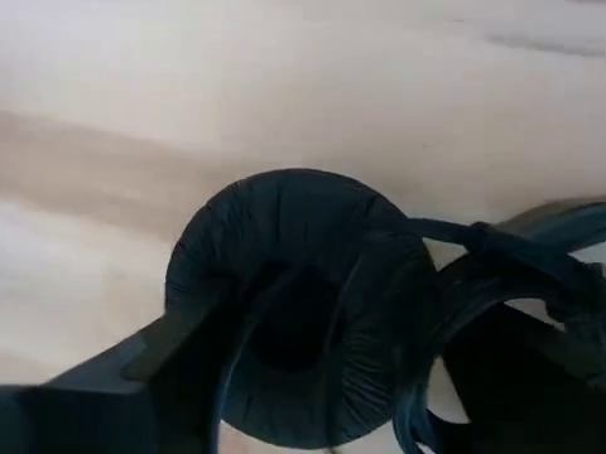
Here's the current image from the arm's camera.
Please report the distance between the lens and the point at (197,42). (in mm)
The depth is 104 mm.
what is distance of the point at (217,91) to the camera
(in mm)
That's 106 mm.
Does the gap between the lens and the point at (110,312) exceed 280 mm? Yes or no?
no
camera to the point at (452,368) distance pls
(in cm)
I'd say 9 cm.
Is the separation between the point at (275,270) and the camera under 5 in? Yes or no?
yes
